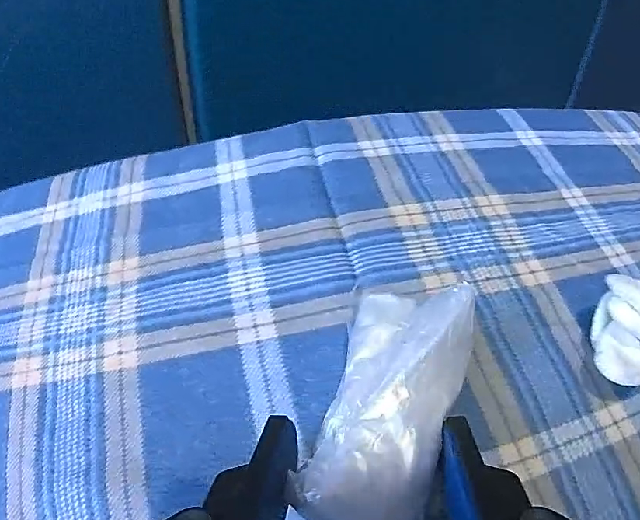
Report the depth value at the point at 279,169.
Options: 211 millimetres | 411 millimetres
211 millimetres
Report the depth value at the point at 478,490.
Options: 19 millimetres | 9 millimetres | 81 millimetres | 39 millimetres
81 millimetres
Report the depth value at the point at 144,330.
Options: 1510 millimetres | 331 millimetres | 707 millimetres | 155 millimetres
155 millimetres
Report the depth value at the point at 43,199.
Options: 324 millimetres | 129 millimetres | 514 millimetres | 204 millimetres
204 millimetres
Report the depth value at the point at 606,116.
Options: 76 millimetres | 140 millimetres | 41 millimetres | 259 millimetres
259 millimetres
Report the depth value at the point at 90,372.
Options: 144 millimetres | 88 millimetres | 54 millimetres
144 millimetres
